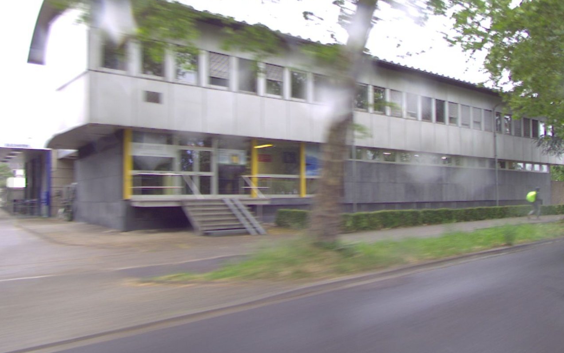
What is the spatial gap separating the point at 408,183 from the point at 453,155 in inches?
212

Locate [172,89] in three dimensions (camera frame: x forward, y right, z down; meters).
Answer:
(17.83, -4.45, -3.40)

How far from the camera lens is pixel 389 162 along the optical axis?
26.4 metres

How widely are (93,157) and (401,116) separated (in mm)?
17237

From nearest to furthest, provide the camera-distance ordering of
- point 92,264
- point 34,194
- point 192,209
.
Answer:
point 92,264
point 192,209
point 34,194

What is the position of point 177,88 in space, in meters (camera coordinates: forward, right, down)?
(17.96, -4.26, -3.46)

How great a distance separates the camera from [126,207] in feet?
55.7

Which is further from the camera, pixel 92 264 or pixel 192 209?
pixel 192 209

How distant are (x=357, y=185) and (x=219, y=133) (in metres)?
9.08

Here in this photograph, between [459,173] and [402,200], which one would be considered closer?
[402,200]

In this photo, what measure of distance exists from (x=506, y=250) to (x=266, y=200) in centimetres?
1080

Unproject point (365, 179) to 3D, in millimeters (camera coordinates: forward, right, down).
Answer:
(25112, 4695, 188)

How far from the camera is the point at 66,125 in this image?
17.3m

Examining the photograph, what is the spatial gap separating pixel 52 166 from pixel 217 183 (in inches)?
605

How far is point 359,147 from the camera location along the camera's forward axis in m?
25.7

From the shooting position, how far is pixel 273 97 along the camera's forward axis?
68.4ft

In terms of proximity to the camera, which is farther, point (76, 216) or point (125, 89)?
point (76, 216)

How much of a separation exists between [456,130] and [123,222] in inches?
884

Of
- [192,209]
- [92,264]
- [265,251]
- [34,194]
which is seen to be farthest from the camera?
[34,194]

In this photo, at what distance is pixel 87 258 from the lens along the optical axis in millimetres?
10305

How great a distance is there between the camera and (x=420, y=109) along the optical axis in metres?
27.6

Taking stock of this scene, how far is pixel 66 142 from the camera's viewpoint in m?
21.5

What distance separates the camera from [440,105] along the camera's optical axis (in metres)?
29.9
